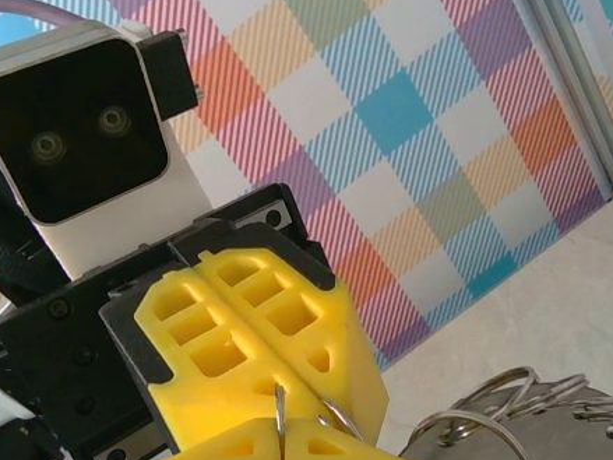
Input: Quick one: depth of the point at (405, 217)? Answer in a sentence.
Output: The camera is separated from the point at (405, 217) by 83.1 cm.
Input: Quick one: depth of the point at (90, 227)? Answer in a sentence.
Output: The camera is separated from the point at (90, 227) by 15.2 cm.
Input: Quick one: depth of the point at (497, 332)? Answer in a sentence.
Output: The camera is separated from the point at (497, 332) by 76.2 cm.
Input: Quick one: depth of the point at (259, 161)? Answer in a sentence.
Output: The camera is separated from the point at (259, 161) by 74.8 cm.
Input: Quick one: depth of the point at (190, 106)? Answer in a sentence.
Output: The camera is separated from the point at (190, 106) by 16.4 cm.
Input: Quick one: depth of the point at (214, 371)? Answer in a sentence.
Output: The camera is separated from the point at (214, 371) by 11.8 cm.
